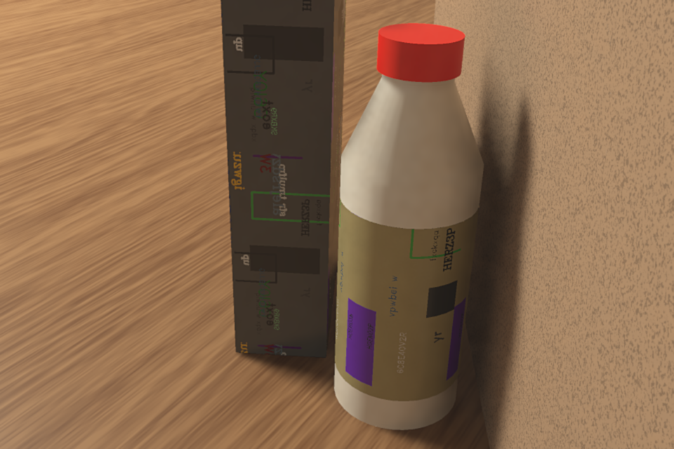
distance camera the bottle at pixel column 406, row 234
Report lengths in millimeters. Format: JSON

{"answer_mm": 277}

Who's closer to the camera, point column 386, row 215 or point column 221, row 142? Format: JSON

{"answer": "point column 386, row 215"}

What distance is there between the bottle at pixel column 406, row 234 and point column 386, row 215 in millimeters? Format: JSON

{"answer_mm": 10}

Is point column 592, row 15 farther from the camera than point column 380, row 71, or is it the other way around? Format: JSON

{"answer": "point column 380, row 71"}

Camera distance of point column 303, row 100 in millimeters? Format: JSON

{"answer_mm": 303}

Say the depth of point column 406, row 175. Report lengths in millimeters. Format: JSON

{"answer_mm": 269}

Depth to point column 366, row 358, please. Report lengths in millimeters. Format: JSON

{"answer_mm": 307}

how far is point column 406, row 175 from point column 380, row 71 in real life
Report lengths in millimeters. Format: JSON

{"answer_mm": 38}

